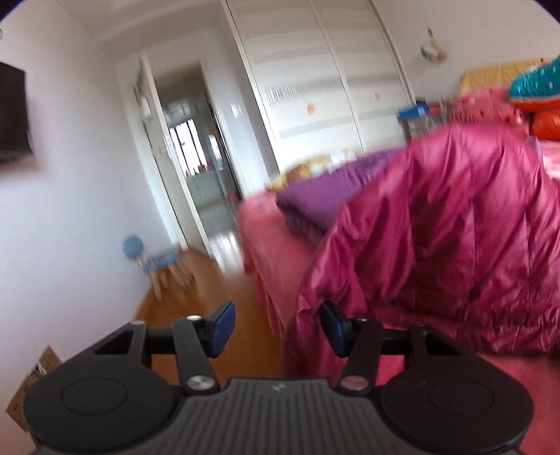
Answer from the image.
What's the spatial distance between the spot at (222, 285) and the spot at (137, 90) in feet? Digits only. 7.1
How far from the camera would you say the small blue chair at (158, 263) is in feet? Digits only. 5.5
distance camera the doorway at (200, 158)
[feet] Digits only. 8.6
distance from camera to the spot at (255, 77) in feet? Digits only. 6.8
